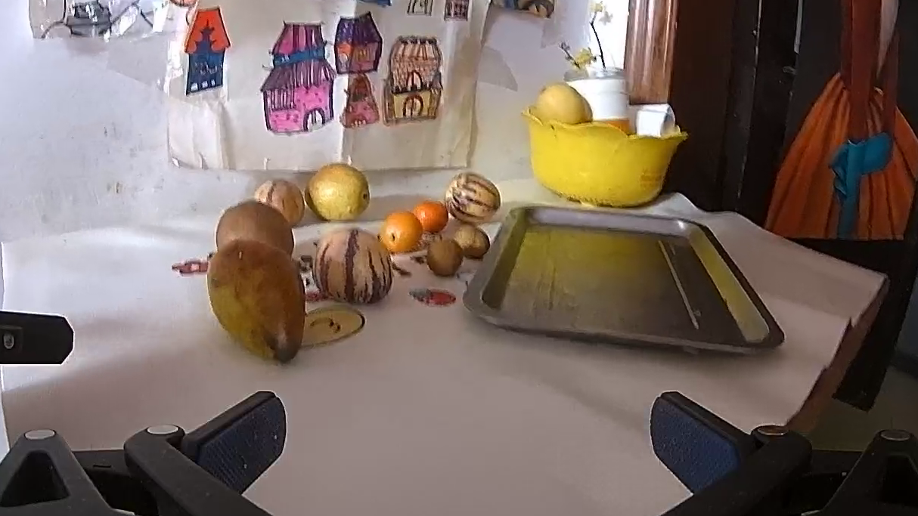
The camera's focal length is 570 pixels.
If someone wrongly assumed the yellow pear and the striped melon were equally far from the camera, would they overestimate or underestimate how big the striped melon is compared with the yellow pear?
Answer:
overestimate
Left or right: which direction should I push the yellow bowl at 602,164 to widen its gap from the photo's centre line?
Answer:
right
Does the striped melon miss out on being the less distant of it and the yellow pear from the lens?
Answer:
no
